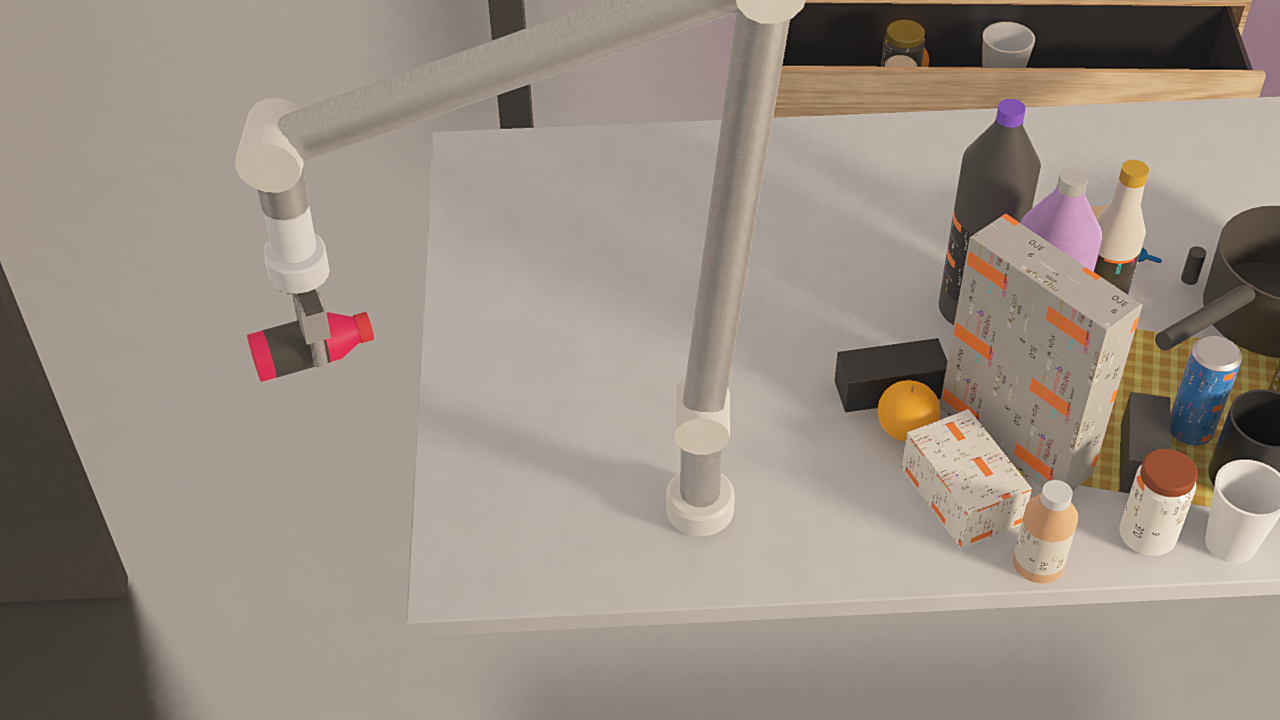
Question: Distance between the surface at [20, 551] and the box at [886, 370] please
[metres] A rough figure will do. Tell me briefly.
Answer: Looks like 1.4 m.

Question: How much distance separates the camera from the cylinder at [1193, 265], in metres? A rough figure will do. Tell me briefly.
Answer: That's 2.1 m.

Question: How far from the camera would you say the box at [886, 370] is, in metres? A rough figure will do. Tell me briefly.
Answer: 1.9 m, roughly.

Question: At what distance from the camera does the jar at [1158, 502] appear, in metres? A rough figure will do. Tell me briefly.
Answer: 1.7 m or so.

